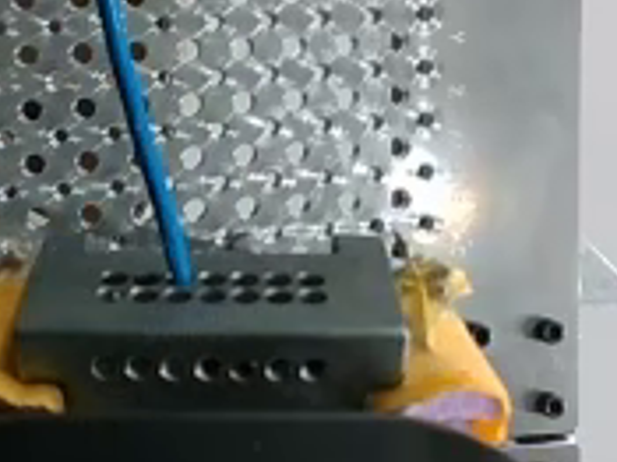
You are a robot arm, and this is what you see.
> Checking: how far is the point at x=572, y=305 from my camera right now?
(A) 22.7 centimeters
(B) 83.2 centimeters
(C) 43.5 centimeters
C
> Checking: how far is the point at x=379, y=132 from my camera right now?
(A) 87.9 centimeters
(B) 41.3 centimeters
B
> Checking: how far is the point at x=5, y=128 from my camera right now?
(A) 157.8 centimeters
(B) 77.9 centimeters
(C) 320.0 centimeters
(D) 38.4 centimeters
D
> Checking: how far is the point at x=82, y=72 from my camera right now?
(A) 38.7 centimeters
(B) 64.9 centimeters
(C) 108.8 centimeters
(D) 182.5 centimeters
A
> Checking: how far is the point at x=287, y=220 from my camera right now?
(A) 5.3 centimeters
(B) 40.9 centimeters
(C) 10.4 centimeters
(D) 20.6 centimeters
B
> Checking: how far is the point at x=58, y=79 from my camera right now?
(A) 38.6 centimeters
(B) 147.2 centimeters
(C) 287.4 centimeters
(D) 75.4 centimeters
A
